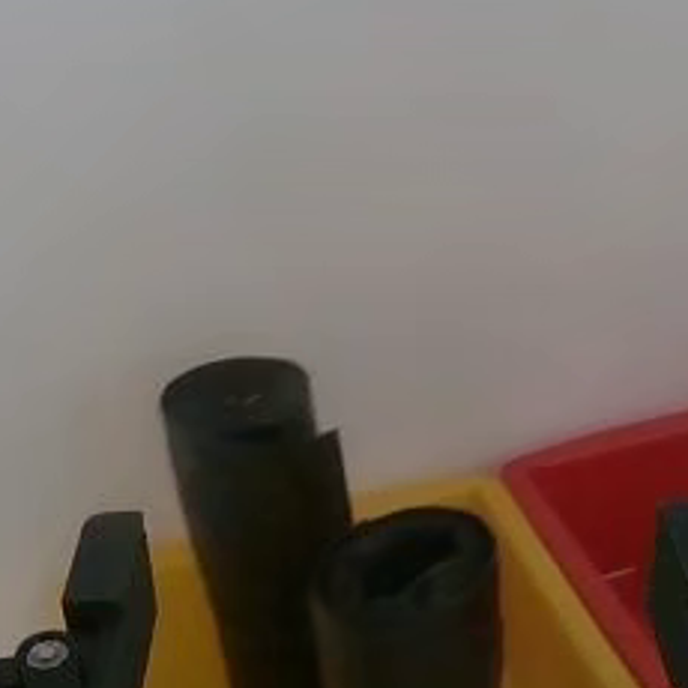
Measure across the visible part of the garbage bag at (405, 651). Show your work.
Actual size ≈ 4.5 cm
Edges: (319, 653), (501, 649)
Size in the image = √((501 − 319)² + (653 − 649)²) = 182 px
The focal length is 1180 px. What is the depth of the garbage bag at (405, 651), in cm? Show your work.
Distance from the camera = focal length × actual size ÷ size in the image = 1180 × 4.5 ÷ 182 = 29.2 cm
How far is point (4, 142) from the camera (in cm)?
36.4
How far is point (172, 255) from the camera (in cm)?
40.1
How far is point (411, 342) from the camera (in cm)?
45.3
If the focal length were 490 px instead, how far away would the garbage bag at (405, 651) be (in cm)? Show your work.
Distance from the camera = focal length × actual size ÷ size in the image = 490 × 4.5 ÷ 182 = 12.1 cm
